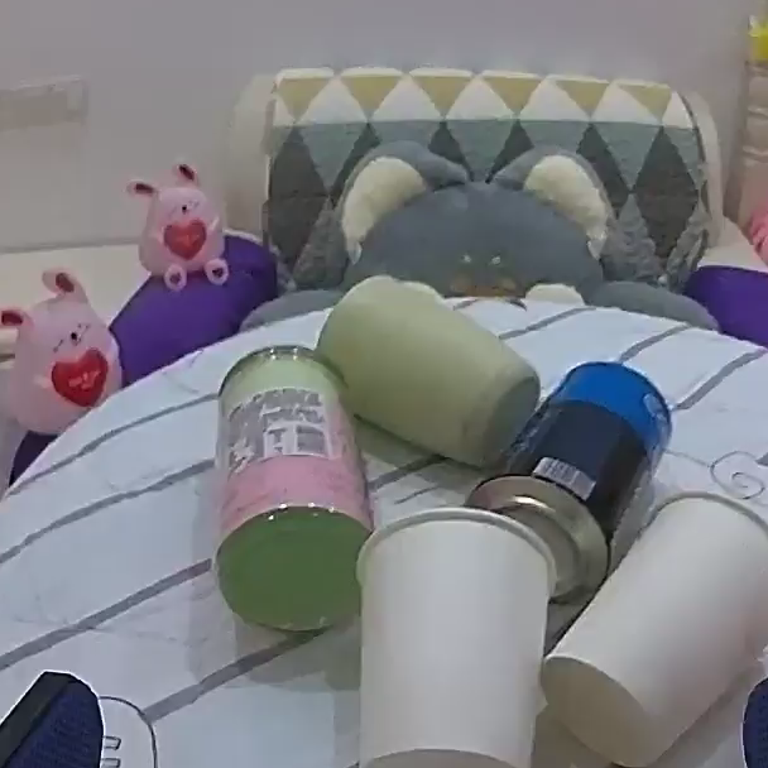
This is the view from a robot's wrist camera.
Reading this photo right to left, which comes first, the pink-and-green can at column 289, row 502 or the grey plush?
The grey plush.
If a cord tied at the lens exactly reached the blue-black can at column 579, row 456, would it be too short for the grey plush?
Yes.
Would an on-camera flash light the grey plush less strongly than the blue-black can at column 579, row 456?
Yes.
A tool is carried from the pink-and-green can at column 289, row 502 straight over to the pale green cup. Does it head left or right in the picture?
Right.
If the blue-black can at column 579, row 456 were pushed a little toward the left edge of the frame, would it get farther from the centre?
No.
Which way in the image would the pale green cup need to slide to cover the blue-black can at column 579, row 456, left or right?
Right.
